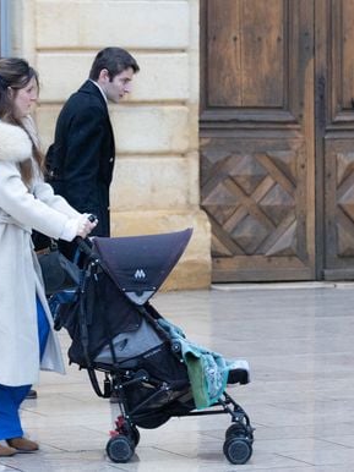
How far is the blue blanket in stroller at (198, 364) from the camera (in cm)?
1335.4
